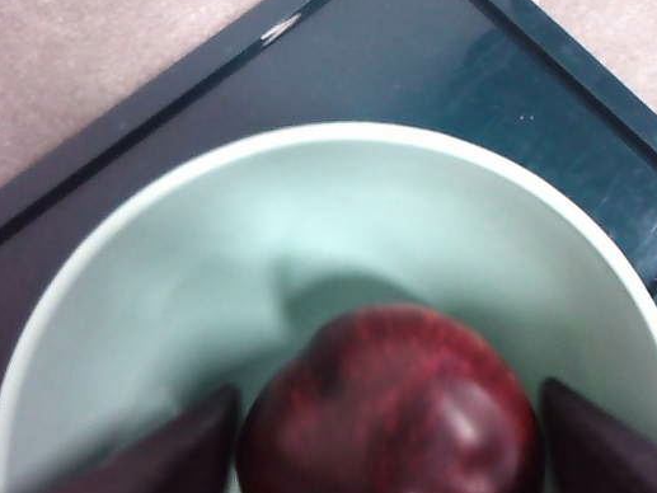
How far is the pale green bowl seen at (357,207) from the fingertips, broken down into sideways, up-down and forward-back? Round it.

0.01m left / 0.03m up / 0.03m forward.

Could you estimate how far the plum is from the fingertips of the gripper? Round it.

0.03m.

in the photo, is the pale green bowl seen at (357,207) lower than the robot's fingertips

No.

